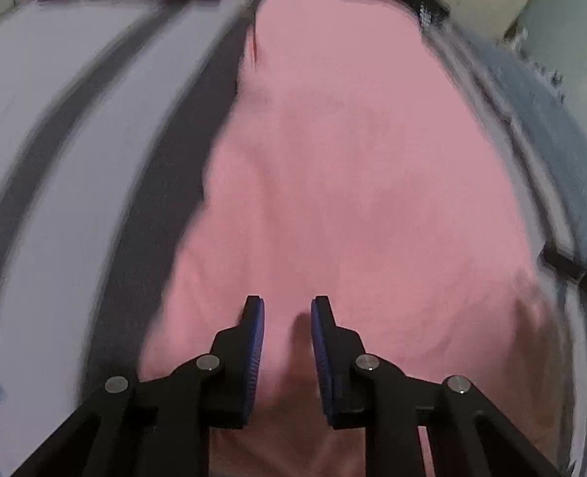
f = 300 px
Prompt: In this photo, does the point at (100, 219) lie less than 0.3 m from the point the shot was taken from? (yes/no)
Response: yes

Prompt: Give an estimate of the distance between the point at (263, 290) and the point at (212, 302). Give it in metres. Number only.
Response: 0.024

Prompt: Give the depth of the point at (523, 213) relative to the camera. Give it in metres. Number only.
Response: 0.262

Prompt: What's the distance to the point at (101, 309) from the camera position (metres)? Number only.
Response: 0.117

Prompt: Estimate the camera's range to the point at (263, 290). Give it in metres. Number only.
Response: 0.140

